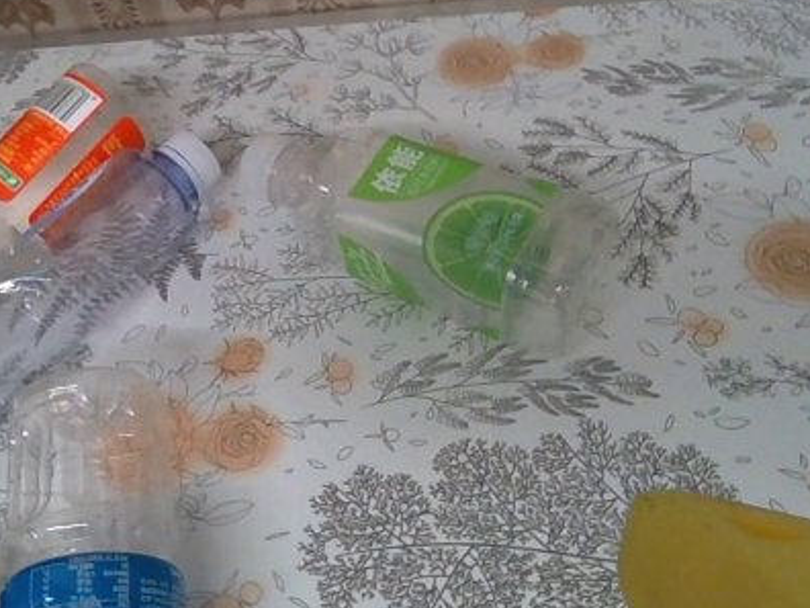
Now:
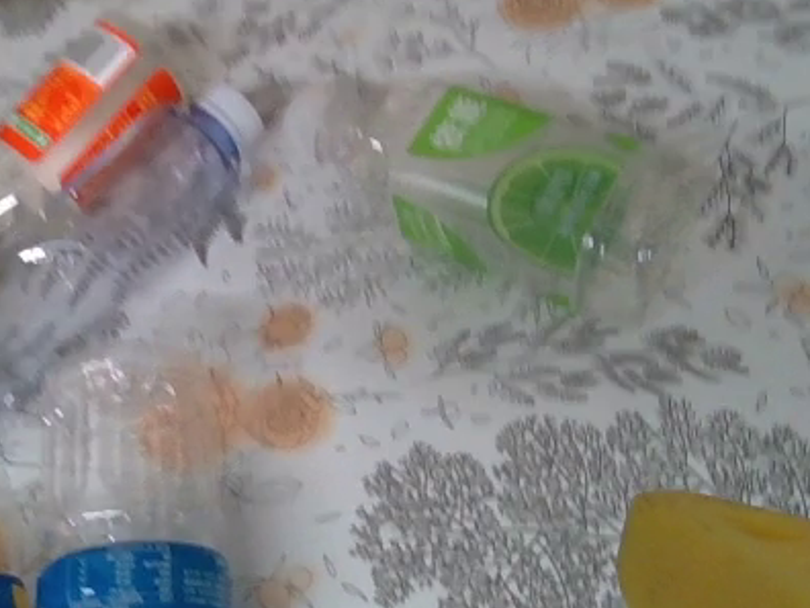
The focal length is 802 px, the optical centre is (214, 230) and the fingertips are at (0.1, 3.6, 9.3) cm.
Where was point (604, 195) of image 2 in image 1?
[526, 234]
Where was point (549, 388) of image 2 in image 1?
[481, 413]
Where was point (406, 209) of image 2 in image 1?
[350, 248]
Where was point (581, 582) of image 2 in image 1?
[509, 591]
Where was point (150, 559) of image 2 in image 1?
[109, 569]
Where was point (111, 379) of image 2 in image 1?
[75, 403]
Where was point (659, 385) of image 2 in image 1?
[579, 410]
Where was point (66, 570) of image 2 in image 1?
[29, 579]
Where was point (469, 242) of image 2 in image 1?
[408, 278]
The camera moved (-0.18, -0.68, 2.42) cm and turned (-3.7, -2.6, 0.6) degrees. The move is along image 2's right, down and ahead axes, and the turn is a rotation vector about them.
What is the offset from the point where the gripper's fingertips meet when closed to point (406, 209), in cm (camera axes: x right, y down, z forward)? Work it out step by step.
Same point in image 1: (350, 248)
Lens distortion: small
With the camera's turn undone = (350, 248) rotated by (3.7, 2.6, -0.6) degrees = (388, 194)
Disparity in x = 388 − 406 = -18 px
Pixels from centre = 388 − 214 = 174 px
Depth = (focal length × move right − pixels from centre × move ahead) / disparity = (802 × (-0.18) − 174 × 2.42) / (-18) = (-144.36 − 421.08) / (-18) = -565.44 / (-18) = 31.4 cm
Right of the camera = (x − centre x) × depth / focal length = (406 − 214) × 31.4 / 802 = 7.5 cm
Down from the camera = (y − centre y) × depth / focal length = (209 − 230) × 31.4 / 802 = -0.8 cm
From the fingertips = (right, down, depth) − fingertips = (7.5, -0.8, 31.4) − (0.1, 3.6, 9.3) = (7.4, -4.4, 22.1) cm
Would the fingertips close on that exact spot? no
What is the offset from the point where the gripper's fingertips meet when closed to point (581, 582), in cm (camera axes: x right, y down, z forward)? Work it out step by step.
Same point in image 1: (509, 591)
Lens distortion: small
With the camera's turn undone = (509, 591) rotated by (3.7, 2.6, -0.6) degrees = (546, 533)
Disparity in y = 533 − 582 = -49 px
Pixels from centre = 533 − 230 = 303 px
Depth = (focal length × move down − pixels from centre × move ahead) / disparity = (802 × (-0.68) − 303 × 2.42) / (-49) = (-545.36 − 733.26) / (-49) = -1278.62 / (-49) = 26.1 cm
Right of the camera ≈ 12.1 cm
Down from the camera ≈ 11.6 cm
From the fingertips = (right, down, depth) − fingertips = (12.1, 11.6, 26.1) − (0.1, 3.6, 9.3) = (12.0, 8.0, 16.8) cm
Would the fingertips close on that exact spot? no
